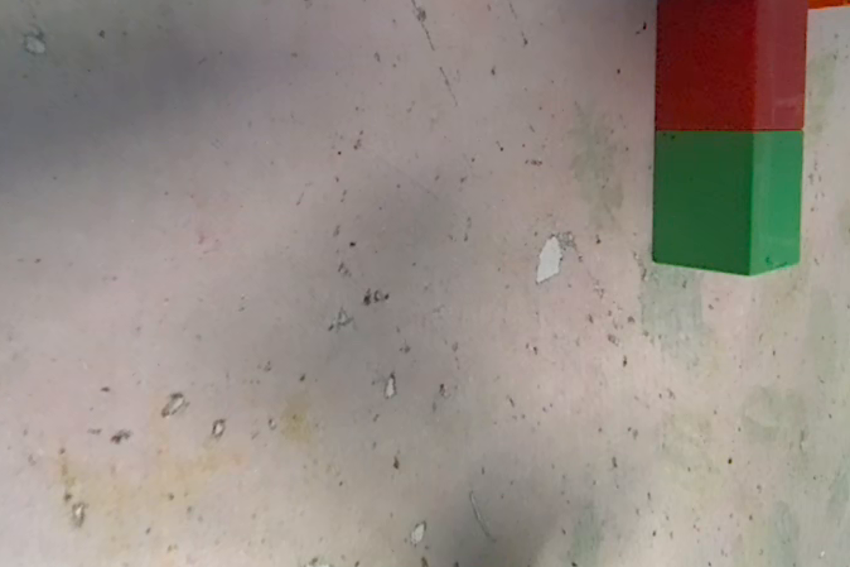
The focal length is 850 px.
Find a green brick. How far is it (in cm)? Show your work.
Pixel: (724, 176)
Edges: (653, 199), (799, 204)
Size in the image = sqrt((799 - 653)**2 + (204 - 199)**2) = 146 px
Actual size ~ 4.2 cm
Distance = focal length * actual size / size in the image = 850 * 4.2 / 146 = 24.5 cm
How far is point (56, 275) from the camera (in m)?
0.140
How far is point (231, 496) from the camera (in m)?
0.165
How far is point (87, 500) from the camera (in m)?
0.146
